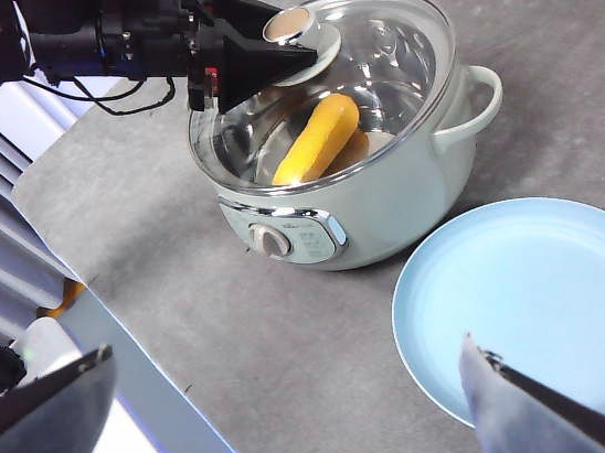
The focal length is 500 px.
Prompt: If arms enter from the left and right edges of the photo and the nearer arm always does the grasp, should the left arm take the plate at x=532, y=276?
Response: No

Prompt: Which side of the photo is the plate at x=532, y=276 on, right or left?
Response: Right

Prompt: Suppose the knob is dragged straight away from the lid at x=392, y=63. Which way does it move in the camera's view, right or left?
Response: Left

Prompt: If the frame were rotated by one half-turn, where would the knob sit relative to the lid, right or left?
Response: Right

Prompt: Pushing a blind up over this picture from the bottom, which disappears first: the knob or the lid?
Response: The knob

